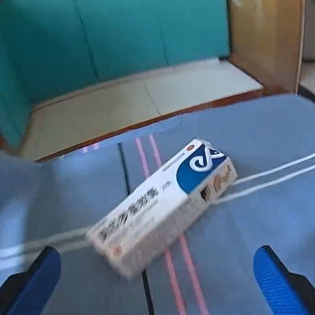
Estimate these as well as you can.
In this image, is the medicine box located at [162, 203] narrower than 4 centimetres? No.
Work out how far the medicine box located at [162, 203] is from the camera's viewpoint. Approx. 8.4 inches.
